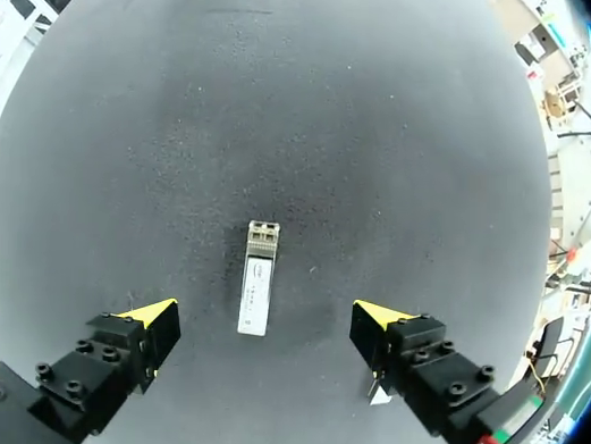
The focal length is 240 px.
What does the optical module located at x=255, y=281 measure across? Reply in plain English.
0.014 m, roughly.
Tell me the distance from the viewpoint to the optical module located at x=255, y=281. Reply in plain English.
Roughly 0.108 m from the viewpoint.
